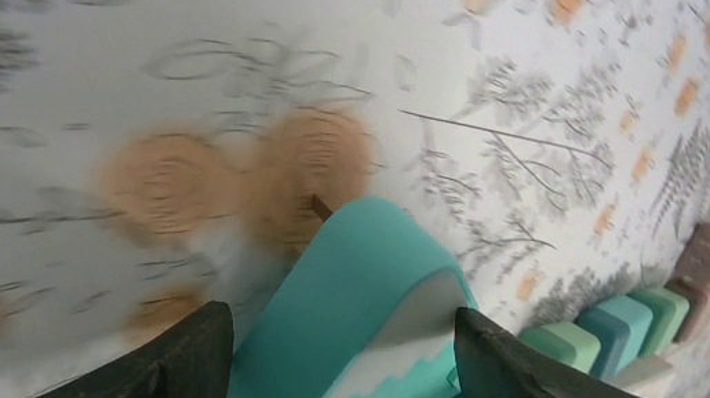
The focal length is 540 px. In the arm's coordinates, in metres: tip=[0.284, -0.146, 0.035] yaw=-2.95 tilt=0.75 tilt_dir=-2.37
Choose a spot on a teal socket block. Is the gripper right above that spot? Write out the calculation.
Teal socket block: pixel (667, 307)
Where the gripper would land: (341, 315)
Error right in the picture: about 0.266 m
Error up in the picture: about -0.112 m
Picture right, in the arm's axes = (cos(yaw), sin(yaw)) = (cos(-2.95), sin(-2.95)) = (-0.982, -0.190)
Picture up, in the arm's axes = (-sin(yaw), cos(yaw)) = (0.190, -0.982)
Move = error right * picture right + error up * picture up = 0.266 * (-0.982, -0.190) + (-0.112) * (0.190, -0.982) = (-0.282, 0.059) m
Target = tip + move = (0.284, -0.146) + (-0.282, 0.059) = (0.002, -0.087) m
Length of the move = sqrt((-0.282)^2 + 0.059^2) = 0.288 m
Lined up (within 0.02 m)? 0.288 >= 0.02, so no
